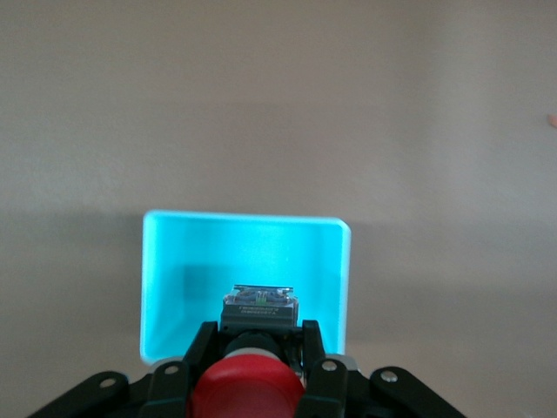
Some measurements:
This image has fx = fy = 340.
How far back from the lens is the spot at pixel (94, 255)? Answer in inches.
12.0 in or so.
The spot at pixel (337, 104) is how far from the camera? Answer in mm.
299 mm from the camera.
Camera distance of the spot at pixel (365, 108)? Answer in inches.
Roughly 11.8 in from the viewpoint.
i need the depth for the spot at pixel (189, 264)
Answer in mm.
Approximately 303 mm.
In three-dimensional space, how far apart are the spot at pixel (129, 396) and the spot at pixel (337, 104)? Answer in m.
They're about 0.265 m apart.
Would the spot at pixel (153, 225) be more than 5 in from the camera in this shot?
yes
